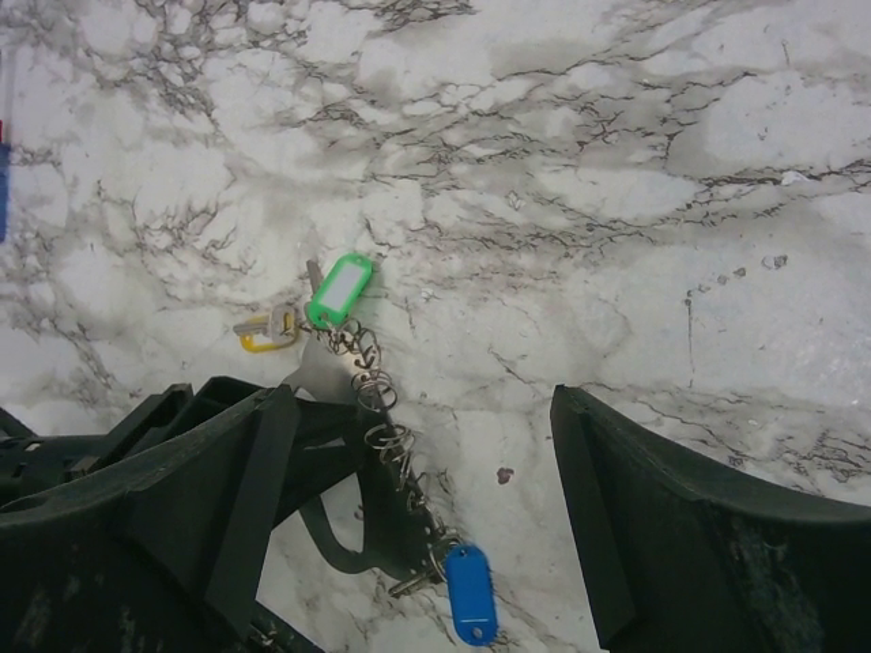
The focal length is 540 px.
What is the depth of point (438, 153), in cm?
30.2
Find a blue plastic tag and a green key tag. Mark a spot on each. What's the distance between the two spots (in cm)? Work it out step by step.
Blue plastic tag: at (467, 570), depth ≈ 26.8 cm
Green key tag: at (334, 299), depth ≈ 29.9 cm
Offset across the image ≈ 15.6 cm
Depth offset = 29.9 - 26.8 = 3.1 cm
Distance = √(offset across the image² + depth offset²) = √(15.6² + 3.1²) = 15.9 cm
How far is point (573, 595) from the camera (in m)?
0.249
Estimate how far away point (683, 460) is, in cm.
8.9
